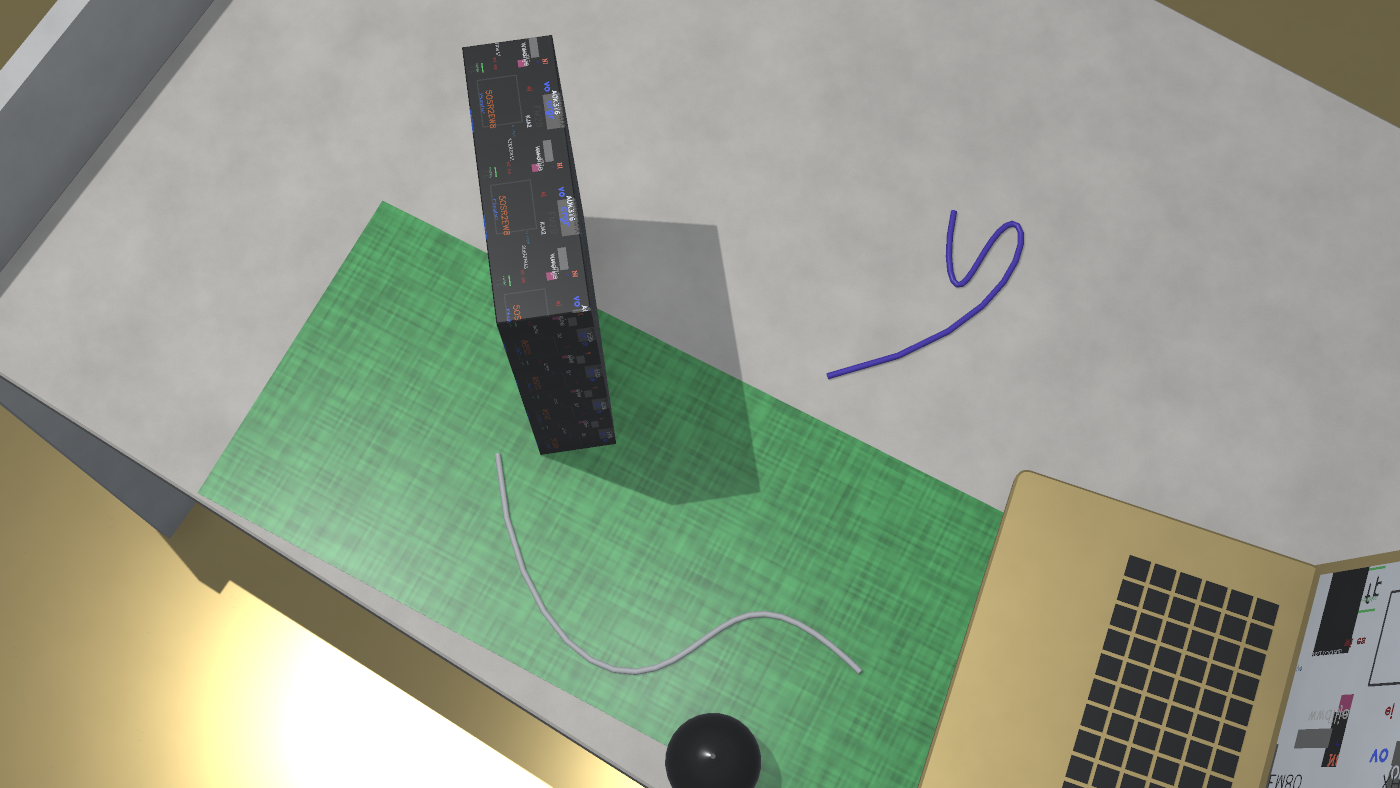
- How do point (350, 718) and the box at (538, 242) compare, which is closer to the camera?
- the box at (538, 242)
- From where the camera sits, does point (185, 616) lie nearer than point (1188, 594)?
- no
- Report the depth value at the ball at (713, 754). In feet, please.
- 4.1 ft
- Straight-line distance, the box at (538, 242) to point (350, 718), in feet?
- 3.2 ft
